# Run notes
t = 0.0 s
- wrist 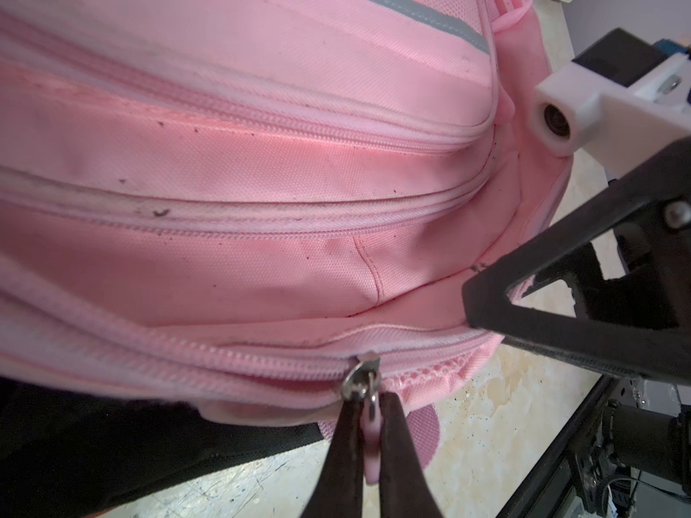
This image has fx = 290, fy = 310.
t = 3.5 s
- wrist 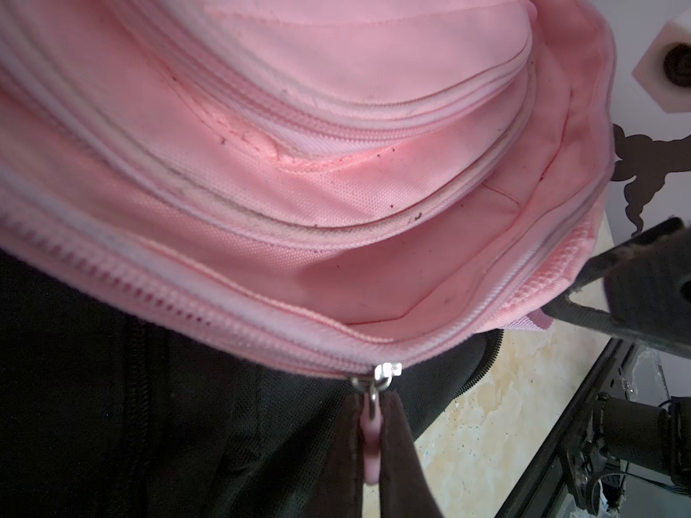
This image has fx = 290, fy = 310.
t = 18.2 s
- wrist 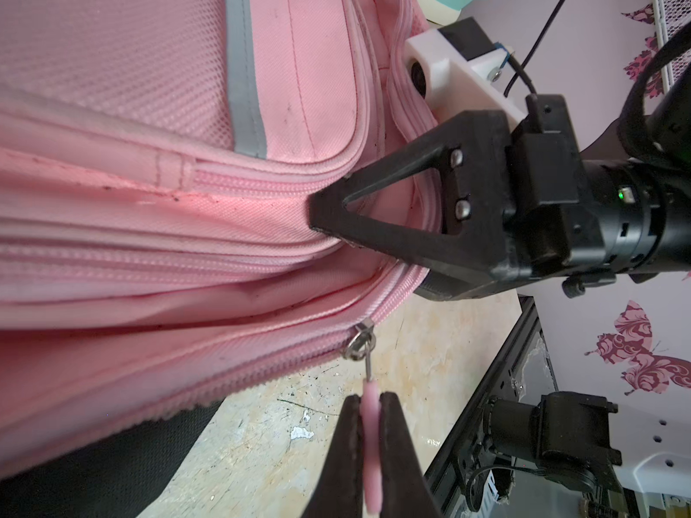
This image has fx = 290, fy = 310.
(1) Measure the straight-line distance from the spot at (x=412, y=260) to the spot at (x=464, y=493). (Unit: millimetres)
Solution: Approximately 373 mm
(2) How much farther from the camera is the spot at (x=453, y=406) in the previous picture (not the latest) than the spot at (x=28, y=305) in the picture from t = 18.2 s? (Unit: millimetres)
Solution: 158 mm
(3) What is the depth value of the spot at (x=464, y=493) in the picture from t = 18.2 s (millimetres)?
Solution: Approximately 350 mm
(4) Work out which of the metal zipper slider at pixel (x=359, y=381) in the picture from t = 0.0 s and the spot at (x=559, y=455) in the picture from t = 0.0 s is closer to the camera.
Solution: The metal zipper slider at pixel (x=359, y=381) in the picture from t = 0.0 s
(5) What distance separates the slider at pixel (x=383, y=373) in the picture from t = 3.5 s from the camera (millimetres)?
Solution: Approximately 96 mm
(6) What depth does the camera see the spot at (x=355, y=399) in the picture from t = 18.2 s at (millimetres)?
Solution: Approximately 90 mm
